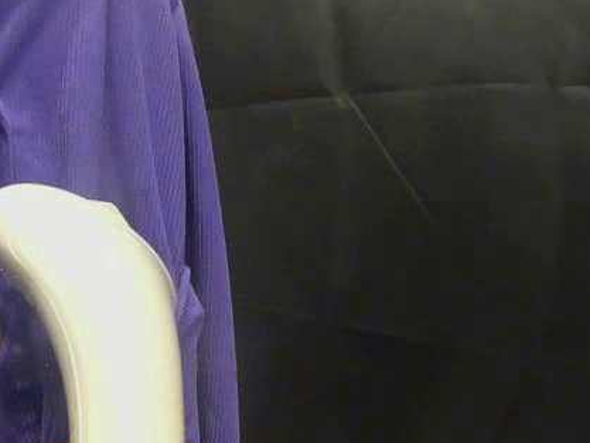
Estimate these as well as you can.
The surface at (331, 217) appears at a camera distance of 70 centimeters.
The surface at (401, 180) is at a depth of 65 centimeters.
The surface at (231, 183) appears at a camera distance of 80 centimeters.
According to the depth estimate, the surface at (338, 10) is 72 centimeters from the camera.
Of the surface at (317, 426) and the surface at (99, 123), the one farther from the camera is the surface at (317, 426).
